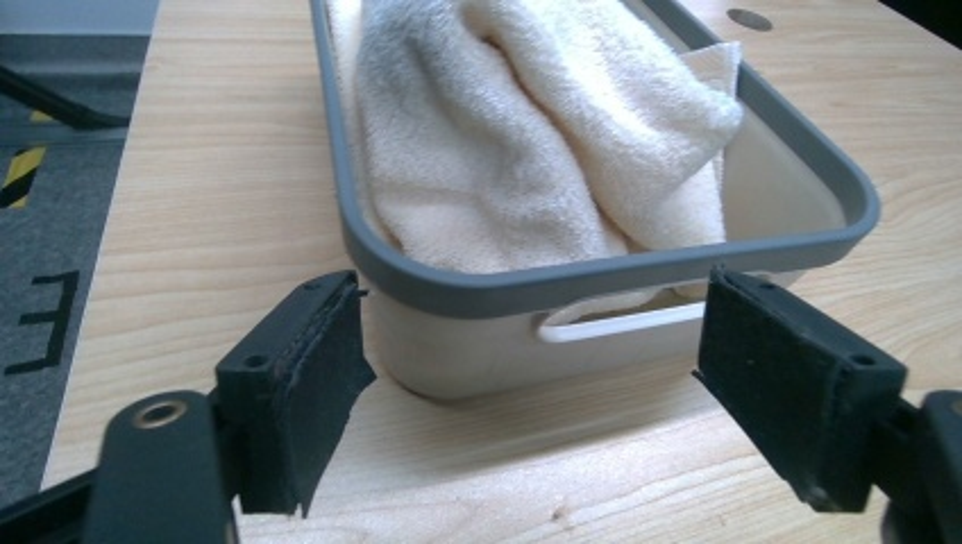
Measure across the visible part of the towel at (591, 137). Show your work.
Actual size ≈ 14.4 cm
Endpoints: (361, 137), (733, 137)
Apparent size = 733 - 361 = 372 px
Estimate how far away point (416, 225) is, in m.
0.20
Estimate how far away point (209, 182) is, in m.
0.26
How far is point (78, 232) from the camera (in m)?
0.95
